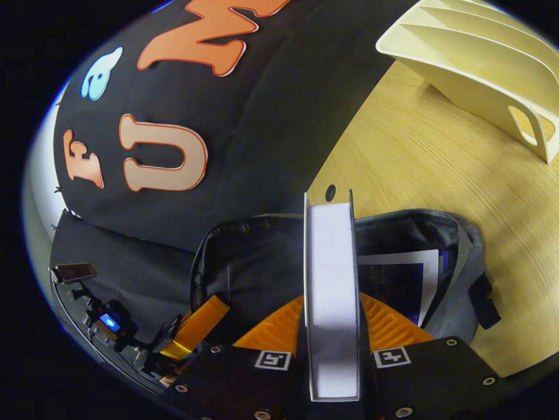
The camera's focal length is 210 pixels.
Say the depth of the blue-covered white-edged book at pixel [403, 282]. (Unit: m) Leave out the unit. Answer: 0.25
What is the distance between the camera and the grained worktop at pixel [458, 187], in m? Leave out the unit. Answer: 0.22
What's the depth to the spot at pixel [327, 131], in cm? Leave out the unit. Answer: 59
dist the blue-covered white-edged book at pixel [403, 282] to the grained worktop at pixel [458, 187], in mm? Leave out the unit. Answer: 188
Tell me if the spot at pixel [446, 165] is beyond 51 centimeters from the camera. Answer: no
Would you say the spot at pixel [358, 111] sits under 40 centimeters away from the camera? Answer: no
